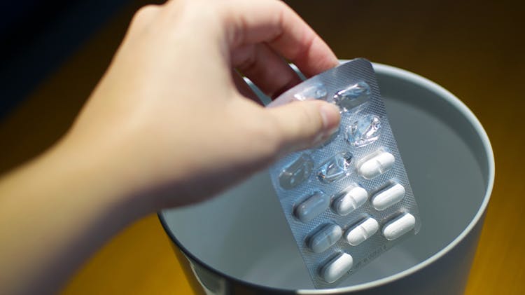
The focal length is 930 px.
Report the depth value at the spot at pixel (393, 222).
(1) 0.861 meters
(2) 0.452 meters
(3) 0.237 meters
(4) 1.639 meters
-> (2)
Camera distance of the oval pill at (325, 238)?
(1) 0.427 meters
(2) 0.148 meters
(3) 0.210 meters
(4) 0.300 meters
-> (1)
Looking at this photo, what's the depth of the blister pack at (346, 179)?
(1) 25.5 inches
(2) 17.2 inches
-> (2)
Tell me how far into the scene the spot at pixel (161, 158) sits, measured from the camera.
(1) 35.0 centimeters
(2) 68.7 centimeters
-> (1)
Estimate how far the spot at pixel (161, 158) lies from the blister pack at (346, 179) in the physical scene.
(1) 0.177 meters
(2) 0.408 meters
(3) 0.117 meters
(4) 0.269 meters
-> (3)
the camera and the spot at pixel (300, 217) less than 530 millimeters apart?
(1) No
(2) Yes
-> (2)
